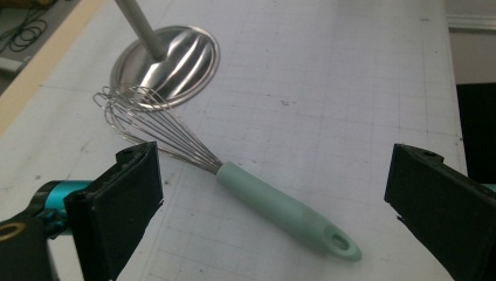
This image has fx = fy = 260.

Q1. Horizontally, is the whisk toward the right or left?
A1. left

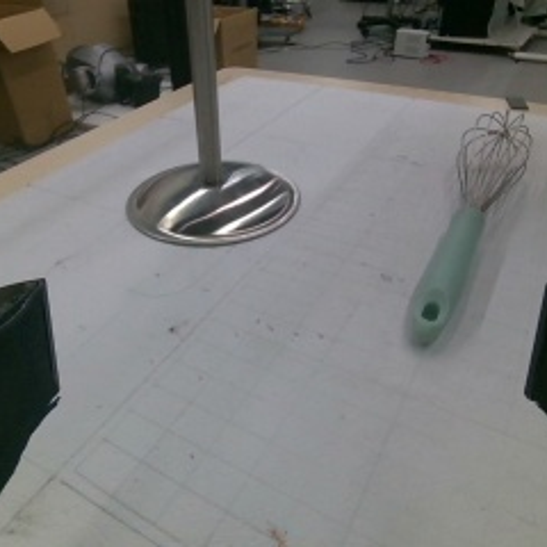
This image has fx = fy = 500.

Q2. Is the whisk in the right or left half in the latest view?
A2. right

